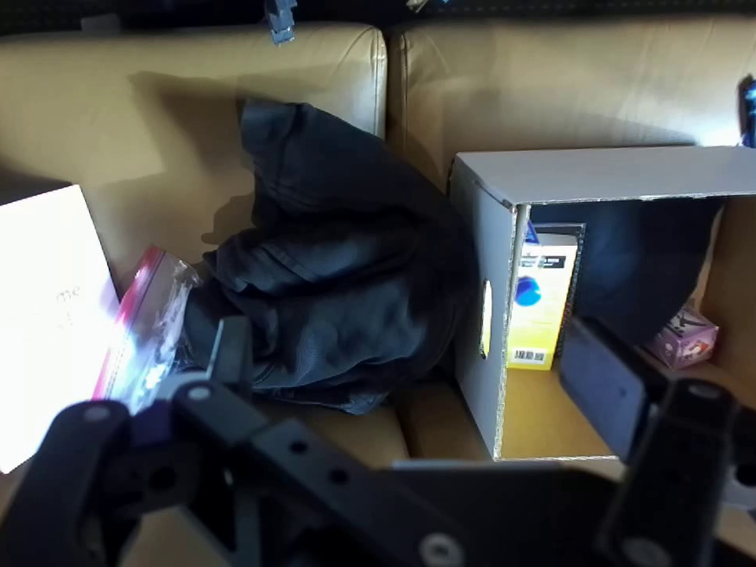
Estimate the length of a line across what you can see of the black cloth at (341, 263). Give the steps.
True size ≈ 36.9 cm
Edges: (302, 402), (378, 138)
Size in pixels = √((378 − 302)² + (402 − 138)²) = 275 px
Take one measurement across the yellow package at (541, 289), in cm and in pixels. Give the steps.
True size ≈ 22.0 cm
Edges: (527, 368), (552, 234)
Size in pixels = √((552 − 527)² + (368 − 234)²) = 136 px
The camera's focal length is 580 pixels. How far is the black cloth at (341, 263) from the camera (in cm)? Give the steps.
Depth = focal length × true size / size in pixels = 580 × 36.9 / 275 = 77.8 cm
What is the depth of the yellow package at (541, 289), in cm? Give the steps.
Depth = focal length × true size / size in pixels = 580 × 22.0 / 136 = 93.8 cm
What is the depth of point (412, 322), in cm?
72.6
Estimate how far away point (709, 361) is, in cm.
103.7
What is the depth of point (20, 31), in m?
0.85
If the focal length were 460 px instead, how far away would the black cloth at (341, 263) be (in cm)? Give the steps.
Depth = focal length × true size / size in pixels = 460 × 36.9 / 275 = 61.7 cm
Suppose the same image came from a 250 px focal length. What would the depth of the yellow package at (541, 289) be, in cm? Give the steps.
Depth = focal length × true size / size in pixels = 250 × 22.0 / 136 = 40.4 cm
